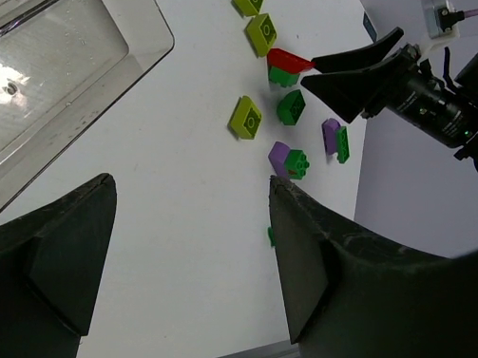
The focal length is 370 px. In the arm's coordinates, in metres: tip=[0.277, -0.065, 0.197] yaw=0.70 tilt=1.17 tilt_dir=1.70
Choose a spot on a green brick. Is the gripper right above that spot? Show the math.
Green brick: at (261, 33)
Going straight down, the gripper lands at: (32, 167)
Gap right in the picture ≈ 0.307 m
Gap up in the picture ≈ 0.156 m
Picture right, in the arm's axes = (cos(yaw), sin(yaw)) = (cos(0.70), sin(0.70)) = (0.765, 0.644)
Picture up, in the arm's axes = (-sin(yaw), cos(yaw)) = (-0.644, 0.765)
Move = gap right × picture right + gap up × picture up = 0.307 × (0.765, 0.644) + 0.156 × (-0.644, 0.765) = (0.134, 0.317) m
Goal = tip + move = (0.277, -0.065) + (0.134, 0.317) = (0.411, 0.252) m
Distance to move = √(0.134² + 0.317²) = 0.344 m
Lined up (within 0.02 m)? 0.344 ≥ 0.02, so no
